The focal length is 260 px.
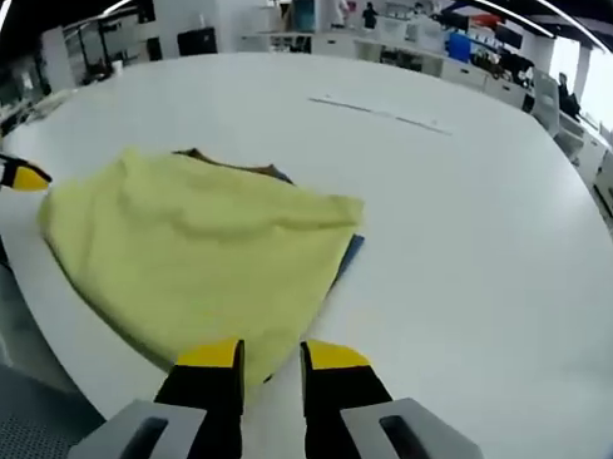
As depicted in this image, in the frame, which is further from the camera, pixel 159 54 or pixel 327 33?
pixel 159 54

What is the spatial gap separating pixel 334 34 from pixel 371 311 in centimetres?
241.7

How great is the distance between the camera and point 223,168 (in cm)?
30.2

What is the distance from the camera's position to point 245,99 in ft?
1.65

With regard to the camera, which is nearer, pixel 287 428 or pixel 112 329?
pixel 287 428

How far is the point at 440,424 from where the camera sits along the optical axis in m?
0.05

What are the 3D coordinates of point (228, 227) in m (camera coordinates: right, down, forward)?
(-0.071, -0.002, 0.237)

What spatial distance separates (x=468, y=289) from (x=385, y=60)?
192.09 inches

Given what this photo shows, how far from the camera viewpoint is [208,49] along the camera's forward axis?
2.11 meters

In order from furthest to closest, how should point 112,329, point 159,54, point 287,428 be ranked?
point 159,54 > point 112,329 > point 287,428

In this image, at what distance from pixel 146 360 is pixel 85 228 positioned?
183 millimetres

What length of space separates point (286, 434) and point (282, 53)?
3.974 feet

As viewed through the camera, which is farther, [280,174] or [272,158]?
[272,158]

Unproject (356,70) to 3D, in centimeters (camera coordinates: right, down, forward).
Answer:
(17.4, -50.3, 73.3)

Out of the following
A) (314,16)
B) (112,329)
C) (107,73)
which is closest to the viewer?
(112,329)

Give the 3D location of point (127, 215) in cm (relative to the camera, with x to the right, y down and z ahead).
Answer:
(-19.0, -1.5, 23.8)

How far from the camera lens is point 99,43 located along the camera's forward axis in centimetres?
358.1

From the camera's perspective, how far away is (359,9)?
414.9 cm

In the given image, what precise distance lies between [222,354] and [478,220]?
0.963ft

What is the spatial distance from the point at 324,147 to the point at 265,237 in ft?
0.60

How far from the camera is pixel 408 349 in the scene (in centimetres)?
16.5

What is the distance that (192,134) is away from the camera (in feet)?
1.26

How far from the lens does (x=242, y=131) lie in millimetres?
388
